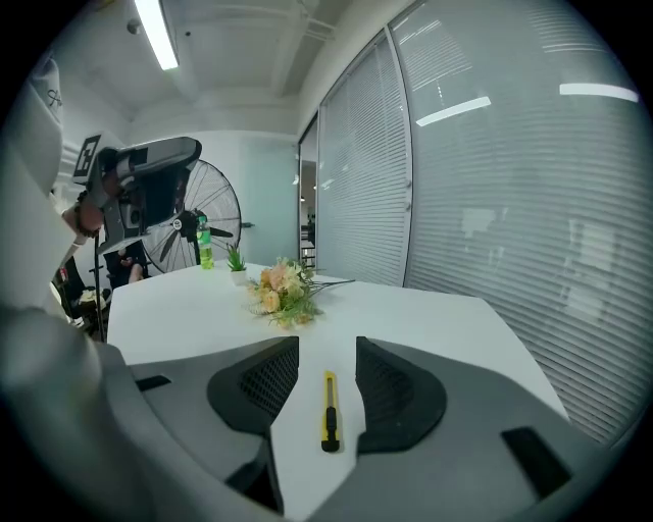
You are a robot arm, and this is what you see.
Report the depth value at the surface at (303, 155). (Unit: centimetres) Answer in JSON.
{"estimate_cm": 212.0}
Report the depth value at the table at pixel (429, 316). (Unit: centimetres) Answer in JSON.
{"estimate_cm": 29.3}
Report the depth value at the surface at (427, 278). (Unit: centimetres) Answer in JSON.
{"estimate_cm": 57.4}
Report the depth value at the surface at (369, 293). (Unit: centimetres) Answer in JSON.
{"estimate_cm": 42.2}
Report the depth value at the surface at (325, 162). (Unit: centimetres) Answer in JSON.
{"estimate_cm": 130.5}
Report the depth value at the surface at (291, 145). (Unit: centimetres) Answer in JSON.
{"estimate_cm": 209.1}
